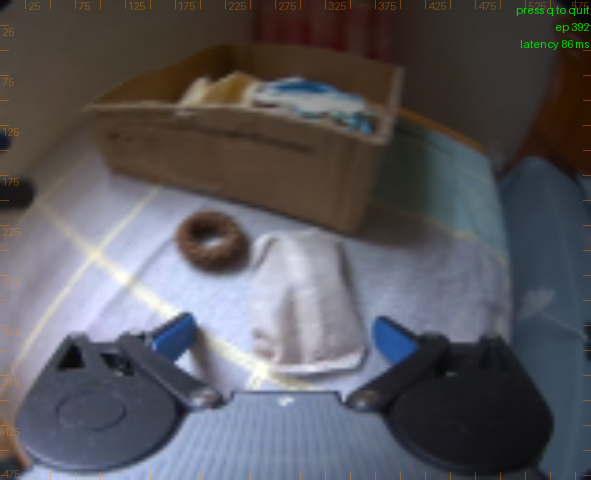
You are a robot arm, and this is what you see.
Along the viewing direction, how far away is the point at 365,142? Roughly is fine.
13 cm

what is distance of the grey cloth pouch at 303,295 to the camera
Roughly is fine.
13 cm

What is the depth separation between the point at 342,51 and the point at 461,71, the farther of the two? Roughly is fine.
12 cm

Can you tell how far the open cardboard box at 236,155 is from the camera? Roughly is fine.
16 cm

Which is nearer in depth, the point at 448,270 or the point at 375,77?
the point at 448,270

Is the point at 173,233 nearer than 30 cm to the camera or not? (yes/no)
yes

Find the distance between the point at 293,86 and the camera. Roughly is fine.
29 cm

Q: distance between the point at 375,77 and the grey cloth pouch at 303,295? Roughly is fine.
31 cm

